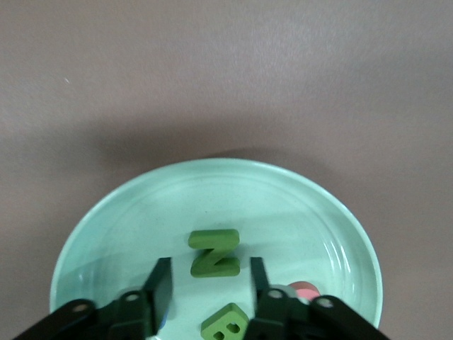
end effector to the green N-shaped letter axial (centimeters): 1
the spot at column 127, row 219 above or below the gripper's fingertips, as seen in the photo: above
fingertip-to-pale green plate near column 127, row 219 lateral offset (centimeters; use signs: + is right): -5
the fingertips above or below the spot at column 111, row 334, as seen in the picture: above
